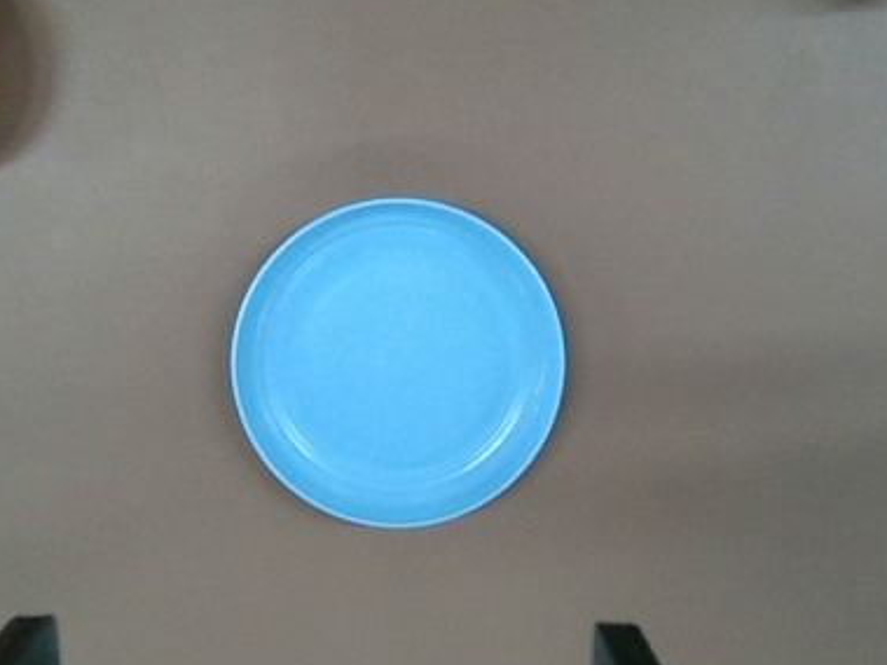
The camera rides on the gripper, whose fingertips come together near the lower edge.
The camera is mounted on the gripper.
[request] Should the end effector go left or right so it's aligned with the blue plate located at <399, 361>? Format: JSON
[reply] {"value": "right"}
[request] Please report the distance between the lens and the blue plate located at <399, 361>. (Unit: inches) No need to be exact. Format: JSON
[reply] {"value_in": 22}
